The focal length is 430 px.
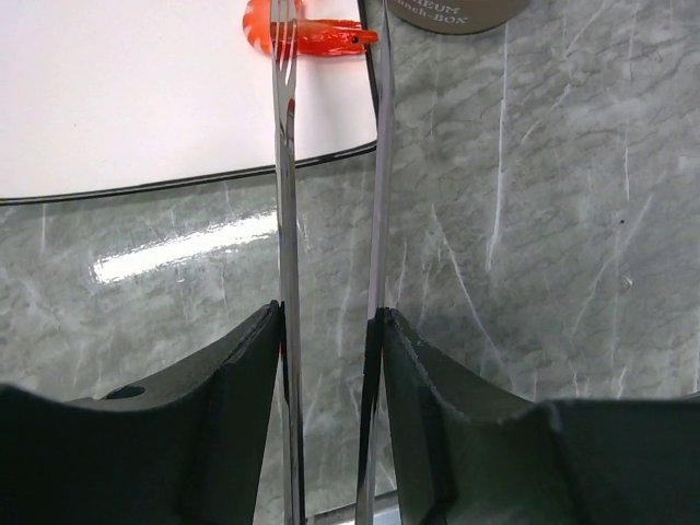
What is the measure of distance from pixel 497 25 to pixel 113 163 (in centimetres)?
22.7

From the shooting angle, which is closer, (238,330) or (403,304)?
(238,330)

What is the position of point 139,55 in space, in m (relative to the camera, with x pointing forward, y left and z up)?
(0.231, 0.114, 0.115)

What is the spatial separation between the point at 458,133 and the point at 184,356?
20.1 cm

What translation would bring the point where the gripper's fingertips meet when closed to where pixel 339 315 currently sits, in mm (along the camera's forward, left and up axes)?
(93, -1, -11)

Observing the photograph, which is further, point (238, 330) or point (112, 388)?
point (112, 388)

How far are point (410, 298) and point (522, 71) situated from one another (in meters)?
0.148

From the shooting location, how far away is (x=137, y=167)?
8.90 inches

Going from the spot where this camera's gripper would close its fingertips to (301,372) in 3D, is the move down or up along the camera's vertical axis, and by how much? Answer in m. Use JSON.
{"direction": "down", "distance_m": 0.042}

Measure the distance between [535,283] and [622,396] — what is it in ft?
0.272

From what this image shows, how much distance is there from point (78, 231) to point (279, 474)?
0.178 m

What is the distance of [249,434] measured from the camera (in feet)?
0.339

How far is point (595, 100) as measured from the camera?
0.250 metres

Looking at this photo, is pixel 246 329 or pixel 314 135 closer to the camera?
pixel 246 329

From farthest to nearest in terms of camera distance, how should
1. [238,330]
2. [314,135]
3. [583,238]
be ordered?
[583,238], [314,135], [238,330]

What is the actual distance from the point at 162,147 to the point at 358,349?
6.04 inches

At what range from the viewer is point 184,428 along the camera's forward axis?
6.3cm

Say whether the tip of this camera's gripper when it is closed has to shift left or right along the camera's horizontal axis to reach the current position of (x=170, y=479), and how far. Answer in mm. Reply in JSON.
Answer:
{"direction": "left", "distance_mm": 20}

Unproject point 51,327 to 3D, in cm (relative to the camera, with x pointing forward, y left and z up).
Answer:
(23.7, 16.6, -3.5)

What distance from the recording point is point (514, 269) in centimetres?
24.6

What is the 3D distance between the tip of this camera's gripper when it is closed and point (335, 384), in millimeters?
104

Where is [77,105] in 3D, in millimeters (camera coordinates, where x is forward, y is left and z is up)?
(227, 146, 86)

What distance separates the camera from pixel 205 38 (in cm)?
23.3

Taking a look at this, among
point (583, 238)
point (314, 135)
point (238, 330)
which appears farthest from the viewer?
point (583, 238)

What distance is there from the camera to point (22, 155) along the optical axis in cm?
22.1

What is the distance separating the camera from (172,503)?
66 mm

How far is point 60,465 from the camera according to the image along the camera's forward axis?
0.136ft
